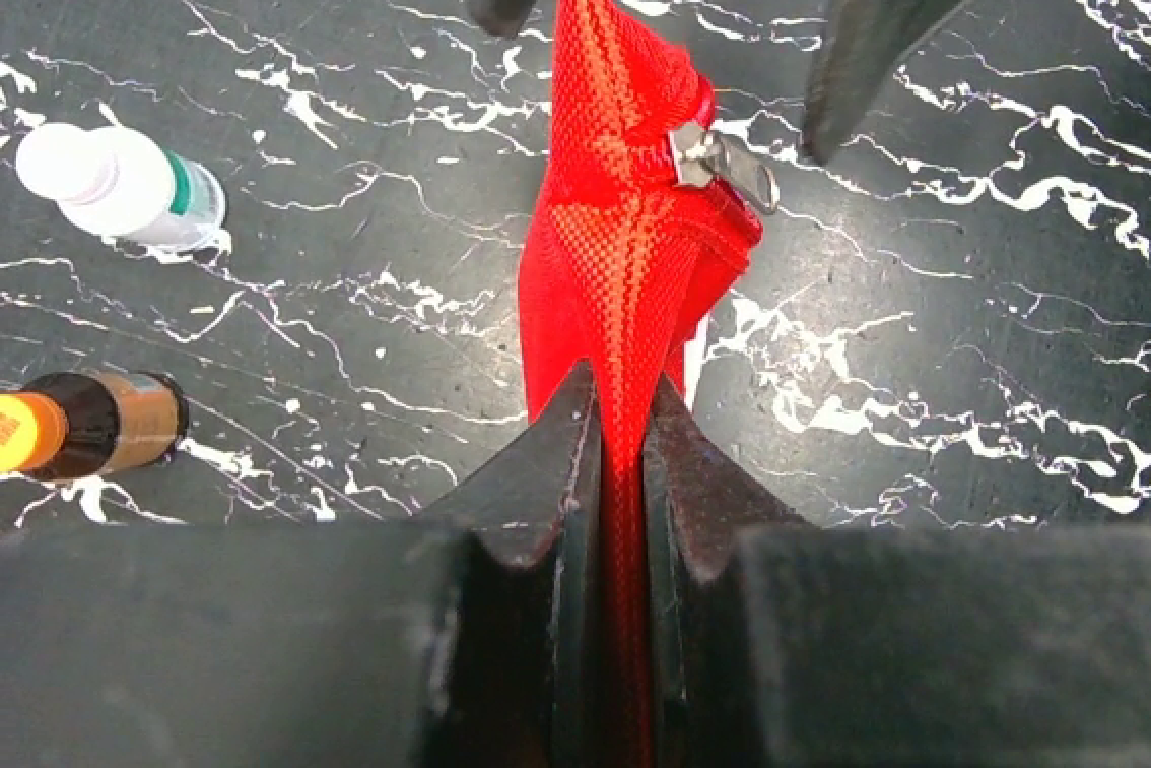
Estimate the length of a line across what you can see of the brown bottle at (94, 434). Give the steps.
Real size ≈ 4.0 cm
Opposite edges: (94, 374), (94, 474)
Size in the image = 474 − 374 = 100 px
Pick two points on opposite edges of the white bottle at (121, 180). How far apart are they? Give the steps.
Real size ≈ 4.5 cm
Opposite edges: (105, 237), (135, 132)
Size in the image = √((135 − 105)² + (237 − 132)²) = 109 px
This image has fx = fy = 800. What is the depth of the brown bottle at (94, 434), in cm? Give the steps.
Depth = focal length × real size ÷ size in the image = 800 × 4.0 ÷ 100 = 32.0 cm
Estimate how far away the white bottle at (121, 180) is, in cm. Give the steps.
Depth = focal length × real size ÷ size in the image = 800 × 4.5 ÷ 109 = 33.0 cm
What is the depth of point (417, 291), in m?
0.398
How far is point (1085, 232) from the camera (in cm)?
43.2
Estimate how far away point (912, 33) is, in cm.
16.4
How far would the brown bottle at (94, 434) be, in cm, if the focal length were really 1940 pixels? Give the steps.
Depth = focal length × real size ÷ size in the image = 1940 × 4.0 ÷ 100 = 77.6 cm
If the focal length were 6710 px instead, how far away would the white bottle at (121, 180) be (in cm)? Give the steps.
Depth = focal length × real size ÷ size in the image = 6710 × 4.5 ÷ 109 = 277.0 cm
